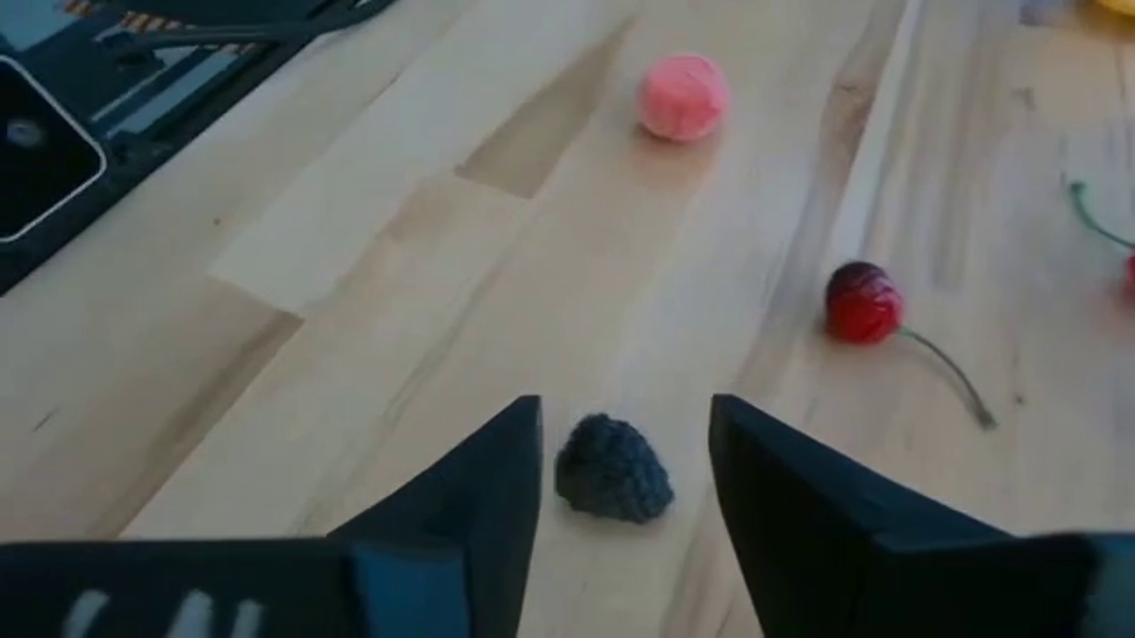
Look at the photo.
will need to grip the small dark berry, how wide is it
A. 0.5 cm
B. 0.8 cm
C. 1.4 cm
D. 2.6 cm
D
Along the viewing direction, how far away is the cherry?
A. 15.0 cm
B. 67.3 cm
C. 31.8 cm
A
Work out how far the small dark berry is from the camera's viewpoint.
A. 6.8 cm
B. 12.5 cm
B
For a two-finger grasp, how wide is the pink ball?
A. 2.9 cm
B. 5.5 cm
A
What distance is the pink ball from the camera at?
A. 18.6 cm
B. 27.0 cm
C. 39.2 cm
D. 57.0 cm
A
how far away is the pink ball at [683, 94] from the small dark berry at [612, 470]
A. 24.3 cm
B. 12.5 cm
B
